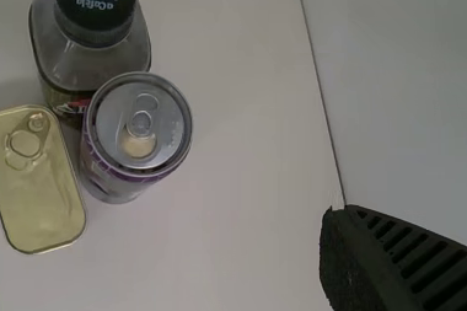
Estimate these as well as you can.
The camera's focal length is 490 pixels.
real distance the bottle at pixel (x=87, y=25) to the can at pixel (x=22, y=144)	13.0 centimeters
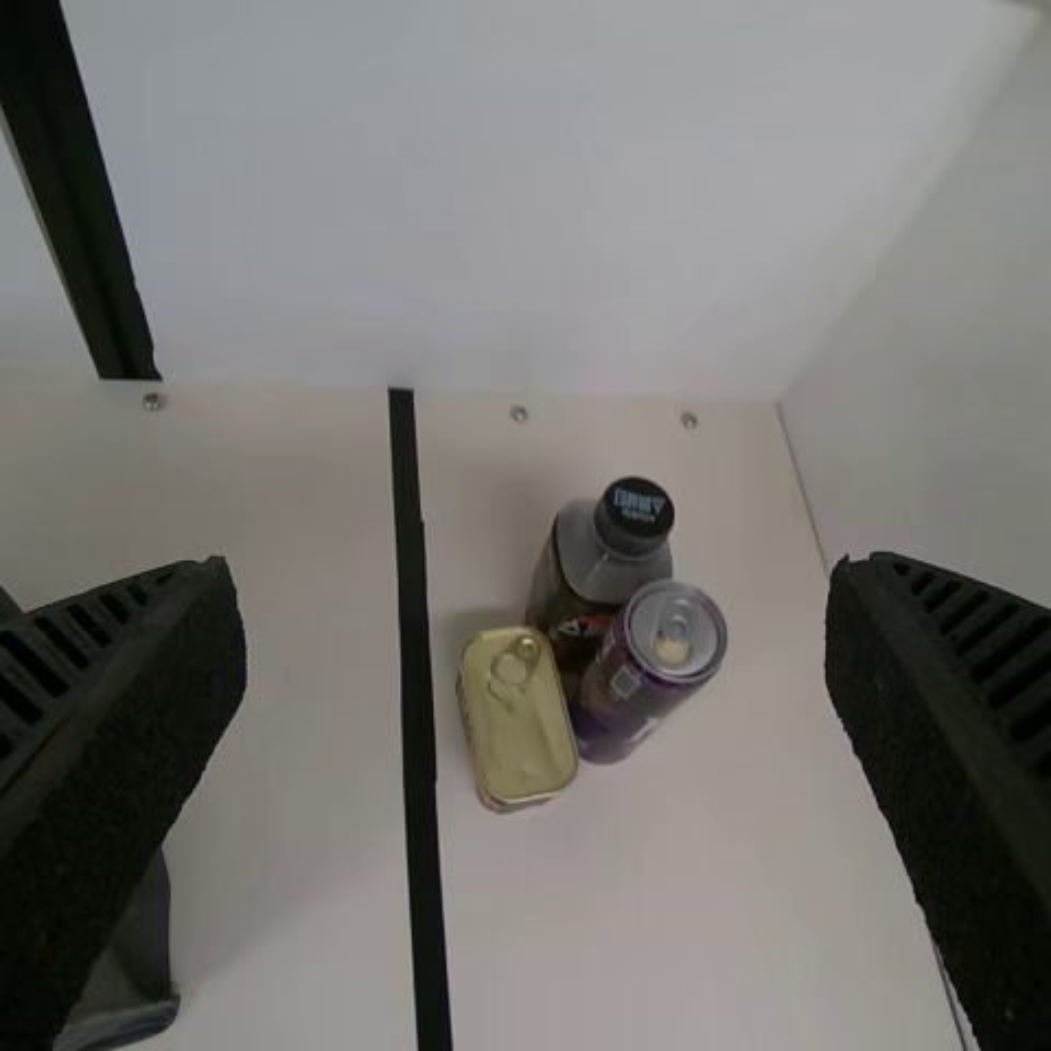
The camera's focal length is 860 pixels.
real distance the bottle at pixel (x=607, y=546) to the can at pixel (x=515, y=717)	12.2 centimeters
